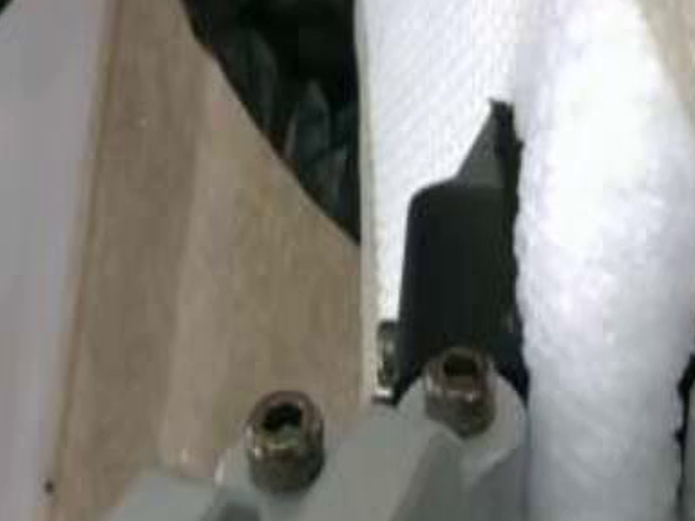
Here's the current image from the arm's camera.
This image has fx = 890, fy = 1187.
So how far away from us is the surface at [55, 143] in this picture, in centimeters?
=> About 85.7 cm.
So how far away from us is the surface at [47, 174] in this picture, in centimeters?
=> About 85.7 cm.
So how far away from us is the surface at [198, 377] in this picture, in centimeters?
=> About 77.7 cm.
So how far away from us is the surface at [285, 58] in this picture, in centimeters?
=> About 35.8 cm.
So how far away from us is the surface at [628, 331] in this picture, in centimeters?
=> About 9.5 cm.
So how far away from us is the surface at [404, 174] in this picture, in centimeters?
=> About 14.6 cm.
